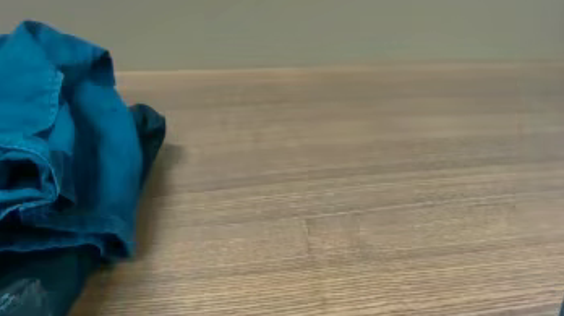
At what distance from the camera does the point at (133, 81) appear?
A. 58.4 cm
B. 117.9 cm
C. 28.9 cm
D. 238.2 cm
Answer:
A
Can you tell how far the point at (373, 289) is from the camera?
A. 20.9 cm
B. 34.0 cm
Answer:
B
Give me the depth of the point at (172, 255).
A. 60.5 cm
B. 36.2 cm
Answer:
B
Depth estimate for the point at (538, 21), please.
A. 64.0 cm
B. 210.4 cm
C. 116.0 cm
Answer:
A
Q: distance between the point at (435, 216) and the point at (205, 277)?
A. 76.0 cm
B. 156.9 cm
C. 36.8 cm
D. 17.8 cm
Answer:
D
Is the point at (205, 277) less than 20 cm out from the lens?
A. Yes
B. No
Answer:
B
